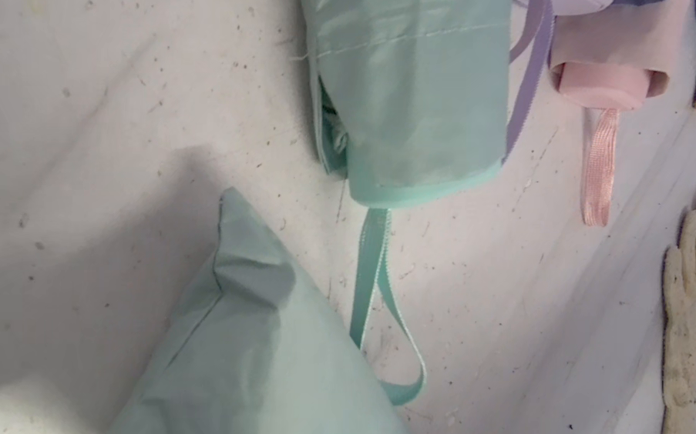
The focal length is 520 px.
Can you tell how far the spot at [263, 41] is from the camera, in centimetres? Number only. 14.8
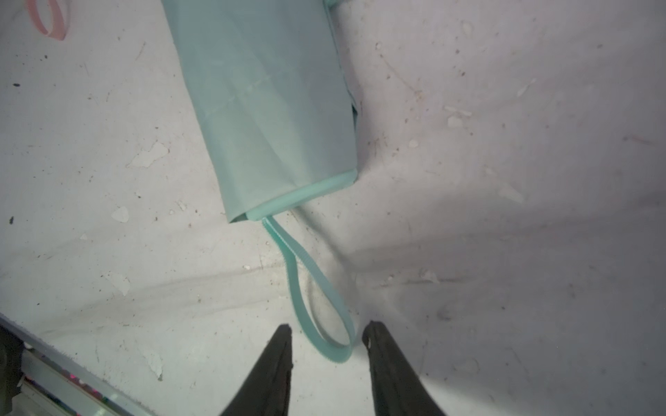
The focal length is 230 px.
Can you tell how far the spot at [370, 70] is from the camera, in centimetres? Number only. 11.2
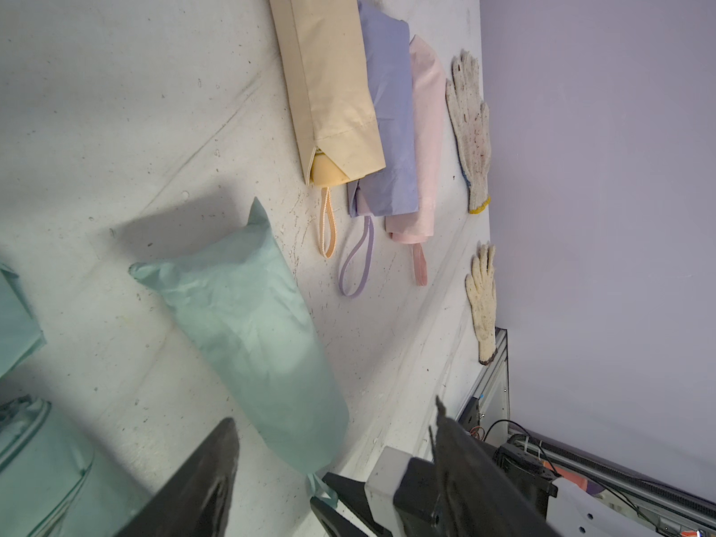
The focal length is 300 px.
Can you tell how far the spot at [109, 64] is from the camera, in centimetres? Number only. 14.2
